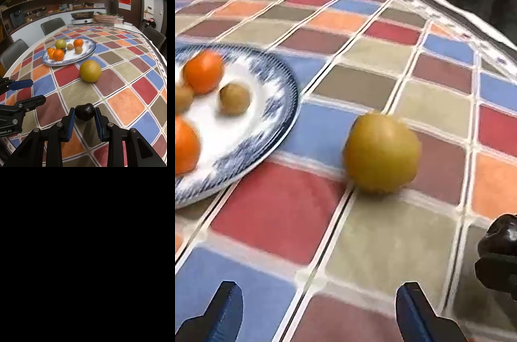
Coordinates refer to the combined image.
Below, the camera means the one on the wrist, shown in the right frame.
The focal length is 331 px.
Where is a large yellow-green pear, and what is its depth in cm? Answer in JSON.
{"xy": [381, 152], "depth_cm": 18.4}
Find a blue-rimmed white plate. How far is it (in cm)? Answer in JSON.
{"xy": [264, 141], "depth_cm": 22.1}
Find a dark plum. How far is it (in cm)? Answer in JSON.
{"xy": [505, 231], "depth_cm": 14.3}
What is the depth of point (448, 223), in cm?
20.1
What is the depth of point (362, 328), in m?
0.160
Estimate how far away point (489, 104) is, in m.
0.288
